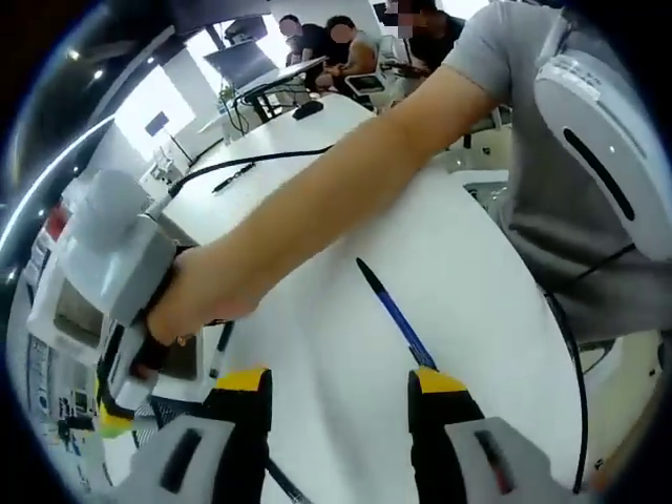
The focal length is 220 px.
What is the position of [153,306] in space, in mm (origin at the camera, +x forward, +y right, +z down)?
(98, -114, 24)

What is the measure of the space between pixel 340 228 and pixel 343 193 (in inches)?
1.20

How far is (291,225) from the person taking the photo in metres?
0.160

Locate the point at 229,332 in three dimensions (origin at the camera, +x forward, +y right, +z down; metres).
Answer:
(0.243, -0.138, 0.081)

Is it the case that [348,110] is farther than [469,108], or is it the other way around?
[348,110]

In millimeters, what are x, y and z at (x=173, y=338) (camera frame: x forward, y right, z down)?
(108, -107, 46)

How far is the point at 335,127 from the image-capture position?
43.2cm

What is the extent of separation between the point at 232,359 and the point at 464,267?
0.275 metres

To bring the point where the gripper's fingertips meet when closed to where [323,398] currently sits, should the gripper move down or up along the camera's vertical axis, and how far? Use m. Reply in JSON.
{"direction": "down", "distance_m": 0.069}

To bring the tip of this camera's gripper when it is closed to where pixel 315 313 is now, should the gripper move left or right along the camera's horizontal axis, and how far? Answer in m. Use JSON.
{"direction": "left", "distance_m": 0.023}

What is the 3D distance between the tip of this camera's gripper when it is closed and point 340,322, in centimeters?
8.5

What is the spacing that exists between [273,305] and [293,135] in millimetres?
444

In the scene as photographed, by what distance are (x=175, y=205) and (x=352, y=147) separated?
685mm

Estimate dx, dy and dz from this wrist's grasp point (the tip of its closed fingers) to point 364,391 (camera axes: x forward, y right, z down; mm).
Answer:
(45, 24, 57)

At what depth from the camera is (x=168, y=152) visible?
2842mm

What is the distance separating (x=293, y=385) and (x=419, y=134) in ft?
1.015

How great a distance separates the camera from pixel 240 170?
0.459 meters

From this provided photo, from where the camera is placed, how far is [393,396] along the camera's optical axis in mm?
160

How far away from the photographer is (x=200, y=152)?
3.418m

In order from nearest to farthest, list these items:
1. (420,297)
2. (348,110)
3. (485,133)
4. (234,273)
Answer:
(234,273)
(420,297)
(348,110)
(485,133)

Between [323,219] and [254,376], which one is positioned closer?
[254,376]

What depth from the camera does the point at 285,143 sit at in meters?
0.472

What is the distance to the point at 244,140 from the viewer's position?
0.633 metres

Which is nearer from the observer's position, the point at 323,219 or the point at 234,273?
the point at 234,273

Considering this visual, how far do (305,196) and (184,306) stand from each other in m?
0.119

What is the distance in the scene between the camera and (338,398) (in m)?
0.173

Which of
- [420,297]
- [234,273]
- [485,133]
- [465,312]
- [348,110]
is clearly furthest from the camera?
[485,133]
